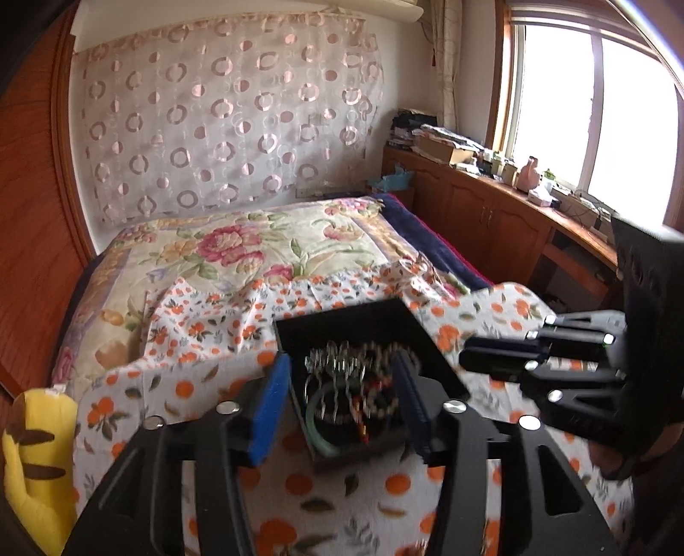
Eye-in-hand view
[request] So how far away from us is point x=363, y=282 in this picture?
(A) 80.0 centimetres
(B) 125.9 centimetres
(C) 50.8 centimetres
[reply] A
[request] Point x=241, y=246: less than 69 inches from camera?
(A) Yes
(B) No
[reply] A
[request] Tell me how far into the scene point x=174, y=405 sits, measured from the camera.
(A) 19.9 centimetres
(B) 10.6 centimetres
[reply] A
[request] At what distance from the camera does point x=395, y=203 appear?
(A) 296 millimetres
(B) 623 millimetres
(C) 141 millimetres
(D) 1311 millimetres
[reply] D
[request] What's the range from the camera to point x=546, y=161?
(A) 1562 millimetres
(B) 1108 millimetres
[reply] B
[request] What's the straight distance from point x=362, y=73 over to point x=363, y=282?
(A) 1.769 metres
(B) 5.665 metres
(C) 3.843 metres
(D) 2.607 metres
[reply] A
